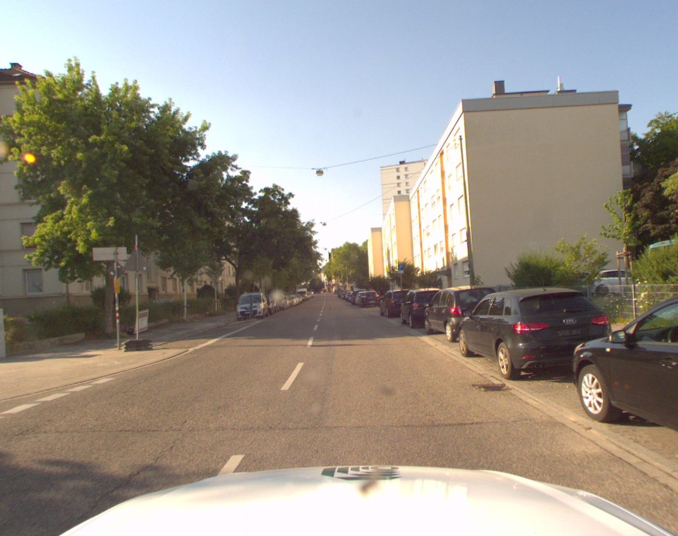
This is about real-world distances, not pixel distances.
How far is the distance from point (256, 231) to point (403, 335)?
30.6m

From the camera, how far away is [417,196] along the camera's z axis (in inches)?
2644

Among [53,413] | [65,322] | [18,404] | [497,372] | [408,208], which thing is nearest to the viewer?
[53,413]

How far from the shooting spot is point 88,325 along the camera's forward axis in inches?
797

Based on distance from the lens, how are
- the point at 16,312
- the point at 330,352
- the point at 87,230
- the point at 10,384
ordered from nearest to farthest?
the point at 10,384, the point at 330,352, the point at 87,230, the point at 16,312

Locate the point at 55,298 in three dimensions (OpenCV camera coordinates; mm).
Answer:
(-18415, 2036, 31297)

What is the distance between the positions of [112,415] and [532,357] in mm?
6063

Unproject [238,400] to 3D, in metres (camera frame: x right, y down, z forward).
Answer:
(-1.50, 1.97, 7.07)

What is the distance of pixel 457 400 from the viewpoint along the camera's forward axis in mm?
6551

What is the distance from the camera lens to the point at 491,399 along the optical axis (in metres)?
6.45

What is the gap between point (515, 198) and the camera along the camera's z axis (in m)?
37.3

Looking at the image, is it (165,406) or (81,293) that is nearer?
(165,406)

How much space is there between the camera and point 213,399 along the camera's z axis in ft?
23.3

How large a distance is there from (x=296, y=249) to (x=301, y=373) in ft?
119

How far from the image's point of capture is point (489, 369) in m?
8.92

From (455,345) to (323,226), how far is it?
44.6 meters

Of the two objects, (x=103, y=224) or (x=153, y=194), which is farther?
(x=153, y=194)

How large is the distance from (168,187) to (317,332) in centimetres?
895

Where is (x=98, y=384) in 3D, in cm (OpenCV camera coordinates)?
(-448, 217, 890)

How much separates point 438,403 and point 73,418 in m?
4.88

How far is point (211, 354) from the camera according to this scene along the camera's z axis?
42.9 ft

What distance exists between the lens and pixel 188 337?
20546 millimetres

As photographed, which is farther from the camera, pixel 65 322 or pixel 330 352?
pixel 65 322
